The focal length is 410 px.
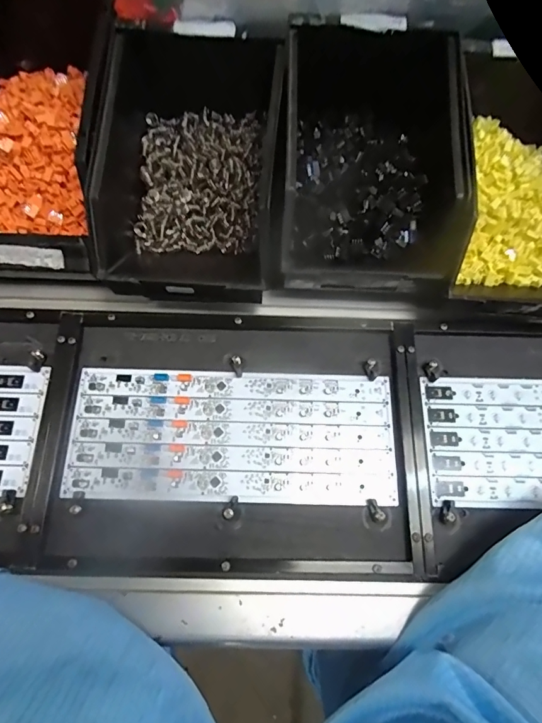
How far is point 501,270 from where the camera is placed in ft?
1.265

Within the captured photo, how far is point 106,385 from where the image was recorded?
392 mm

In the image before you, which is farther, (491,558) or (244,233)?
(244,233)

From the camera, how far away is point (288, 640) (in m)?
0.319

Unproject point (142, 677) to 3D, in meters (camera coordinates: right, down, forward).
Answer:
(-0.083, 0.204, 0.264)

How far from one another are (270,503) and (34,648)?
189mm

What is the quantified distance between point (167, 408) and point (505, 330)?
0.342m

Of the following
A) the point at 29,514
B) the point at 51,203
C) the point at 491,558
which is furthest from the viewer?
the point at 51,203

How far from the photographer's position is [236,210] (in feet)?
1.424

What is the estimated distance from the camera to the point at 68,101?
1.345 ft

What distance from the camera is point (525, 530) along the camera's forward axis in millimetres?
311

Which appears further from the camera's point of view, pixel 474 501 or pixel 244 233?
pixel 244 233

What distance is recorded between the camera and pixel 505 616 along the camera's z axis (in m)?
0.288

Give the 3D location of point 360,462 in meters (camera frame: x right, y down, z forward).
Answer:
(0.082, 0.093, 0.375)

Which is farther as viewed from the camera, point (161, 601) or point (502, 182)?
point (502, 182)

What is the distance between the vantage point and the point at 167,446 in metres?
0.376

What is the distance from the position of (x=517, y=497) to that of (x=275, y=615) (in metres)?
0.234

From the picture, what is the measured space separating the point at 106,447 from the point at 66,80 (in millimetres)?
379

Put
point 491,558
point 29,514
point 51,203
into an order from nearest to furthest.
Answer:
point 491,558, point 29,514, point 51,203

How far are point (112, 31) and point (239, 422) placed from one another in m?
0.367

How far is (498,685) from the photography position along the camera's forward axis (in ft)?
0.867

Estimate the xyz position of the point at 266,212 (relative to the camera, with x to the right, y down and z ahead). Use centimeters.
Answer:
(-0.4, -12.0, 32.9)

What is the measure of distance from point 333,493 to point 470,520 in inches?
4.76
